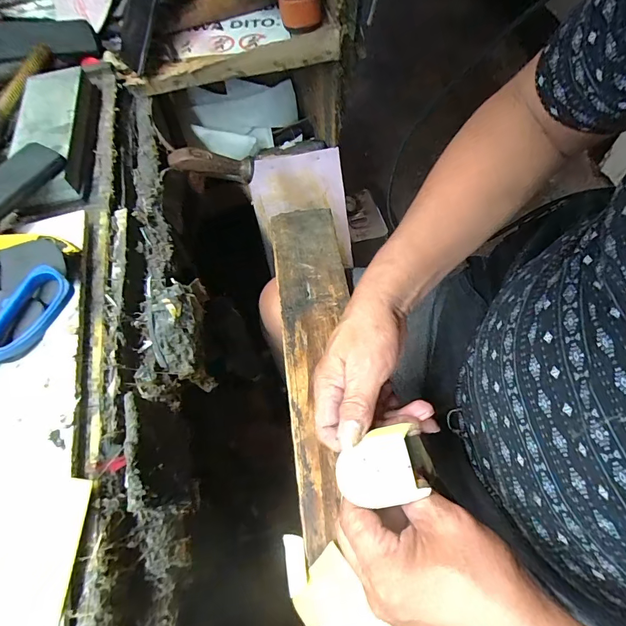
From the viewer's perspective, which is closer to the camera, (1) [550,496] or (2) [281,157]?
(1) [550,496]

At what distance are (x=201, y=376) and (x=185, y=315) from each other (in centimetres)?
6.2

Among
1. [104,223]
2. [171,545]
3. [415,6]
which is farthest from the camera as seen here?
[415,6]

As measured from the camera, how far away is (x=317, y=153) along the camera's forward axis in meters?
0.69

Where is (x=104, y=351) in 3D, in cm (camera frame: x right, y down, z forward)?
(-16.0, 2.9, 29.5)

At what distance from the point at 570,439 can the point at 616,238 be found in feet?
0.42

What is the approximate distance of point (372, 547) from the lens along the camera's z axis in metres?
0.23

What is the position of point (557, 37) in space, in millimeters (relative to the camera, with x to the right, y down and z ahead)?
(180, -203, 283)

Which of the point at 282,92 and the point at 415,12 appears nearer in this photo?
the point at 282,92

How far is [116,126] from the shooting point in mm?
430

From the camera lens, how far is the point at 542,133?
1.052 feet

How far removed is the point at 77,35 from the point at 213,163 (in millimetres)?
231

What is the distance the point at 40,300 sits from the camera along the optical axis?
299 mm

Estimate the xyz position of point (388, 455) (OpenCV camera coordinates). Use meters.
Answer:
(0.054, 0.101, 0.273)

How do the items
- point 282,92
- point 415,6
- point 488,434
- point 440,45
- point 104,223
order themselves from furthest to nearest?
point 440,45 → point 415,6 → point 282,92 → point 104,223 → point 488,434

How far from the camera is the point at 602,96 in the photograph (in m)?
0.25

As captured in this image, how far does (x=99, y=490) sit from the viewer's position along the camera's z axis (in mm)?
247

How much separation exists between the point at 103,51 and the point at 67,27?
4.5 cm

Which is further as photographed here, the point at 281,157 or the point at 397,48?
the point at 397,48

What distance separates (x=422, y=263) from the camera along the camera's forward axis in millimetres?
323

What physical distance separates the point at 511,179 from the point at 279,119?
51.5cm

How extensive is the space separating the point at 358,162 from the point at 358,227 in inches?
21.23

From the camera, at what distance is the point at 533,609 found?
204mm
